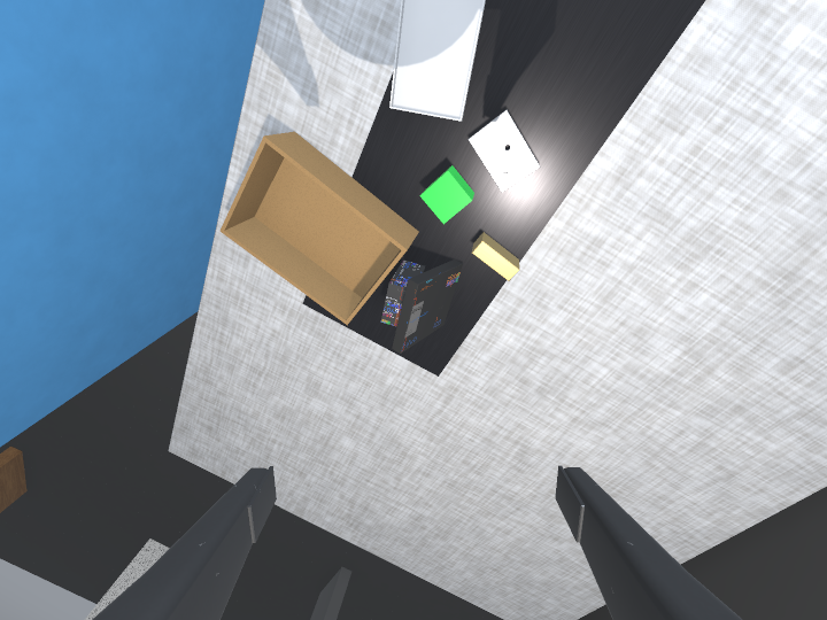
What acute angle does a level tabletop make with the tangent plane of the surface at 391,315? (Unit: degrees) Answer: 0°.
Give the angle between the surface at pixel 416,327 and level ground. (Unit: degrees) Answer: 66°.
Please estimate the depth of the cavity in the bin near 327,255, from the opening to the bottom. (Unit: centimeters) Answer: 7 centimeters.
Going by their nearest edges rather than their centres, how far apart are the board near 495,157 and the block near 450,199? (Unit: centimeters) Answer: 3 centimeters.
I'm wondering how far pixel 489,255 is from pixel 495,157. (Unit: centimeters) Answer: 11 centimeters.
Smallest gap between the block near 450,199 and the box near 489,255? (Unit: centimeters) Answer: 4 centimeters.
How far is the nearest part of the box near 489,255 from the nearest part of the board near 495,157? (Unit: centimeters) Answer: 5 centimeters.
